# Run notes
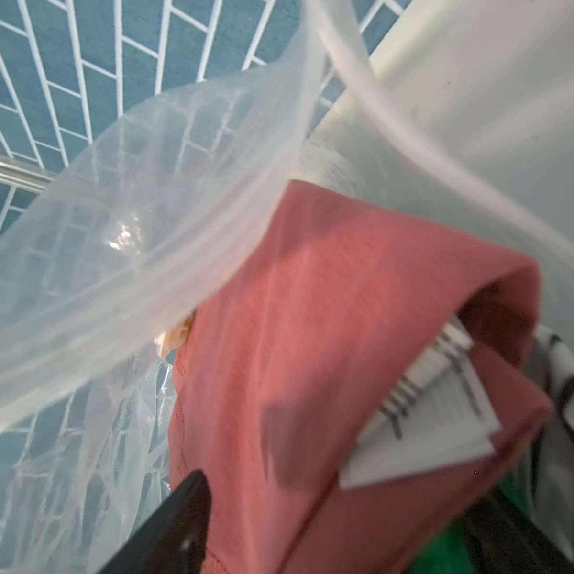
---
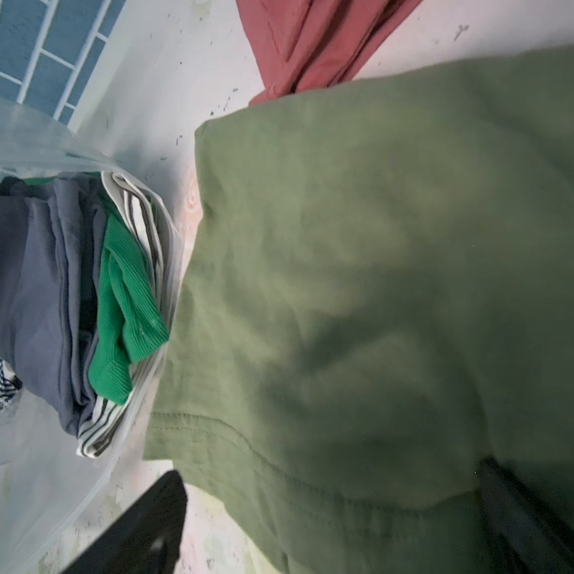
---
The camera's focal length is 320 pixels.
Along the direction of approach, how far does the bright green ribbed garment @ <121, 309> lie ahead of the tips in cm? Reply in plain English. The bright green ribbed garment @ <121, 309> is 13.7 centimeters ahead.
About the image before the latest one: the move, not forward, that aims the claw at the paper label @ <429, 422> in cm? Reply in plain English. I'd say 2.2 centimeters right and 3.3 centimeters up.
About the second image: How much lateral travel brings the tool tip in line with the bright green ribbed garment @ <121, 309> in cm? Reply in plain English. 14.9 centimeters left or so.
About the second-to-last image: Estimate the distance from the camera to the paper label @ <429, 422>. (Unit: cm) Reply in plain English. It's roughly 7.0 centimeters from the lens.
